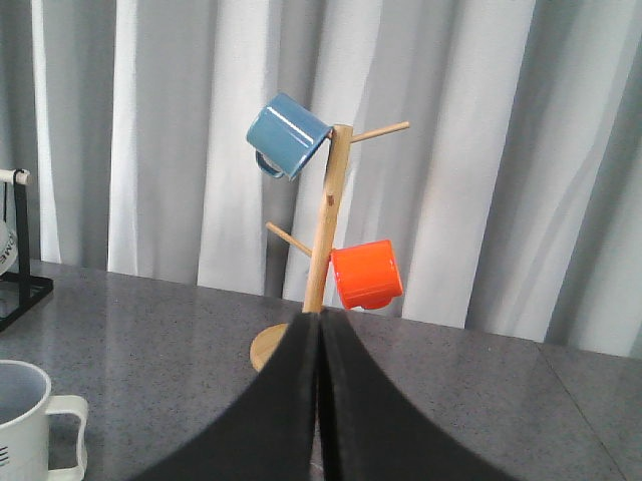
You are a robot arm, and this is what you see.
Estimate depth: the cup at x=286, y=134.
50.0 centimetres
Measure the width of the cup at x=286, y=134 from the image.
6.9 centimetres
